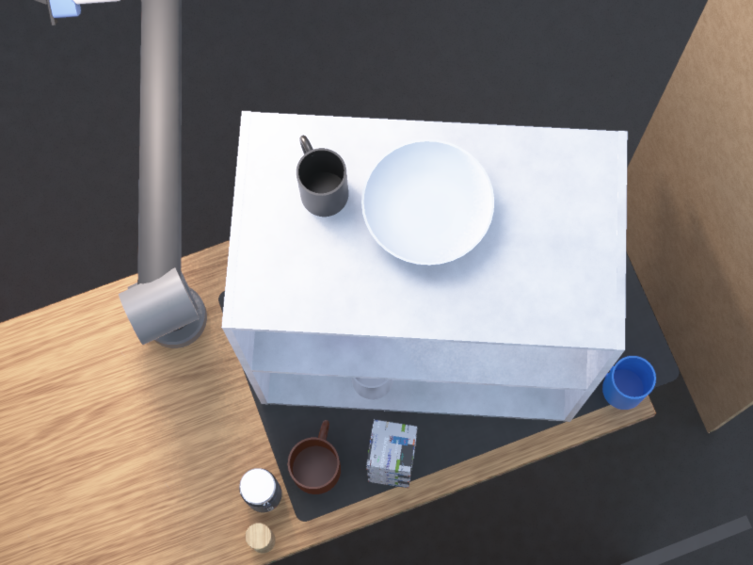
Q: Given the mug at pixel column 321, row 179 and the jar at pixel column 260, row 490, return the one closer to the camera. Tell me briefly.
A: Looks like the mug.
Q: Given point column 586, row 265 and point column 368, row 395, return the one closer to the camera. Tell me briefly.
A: Looks like point column 586, row 265.
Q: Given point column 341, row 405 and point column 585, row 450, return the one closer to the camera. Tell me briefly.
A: Looks like point column 341, row 405.
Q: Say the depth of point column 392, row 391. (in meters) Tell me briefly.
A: Maybe 2.27m.
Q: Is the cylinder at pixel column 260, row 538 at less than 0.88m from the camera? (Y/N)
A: N
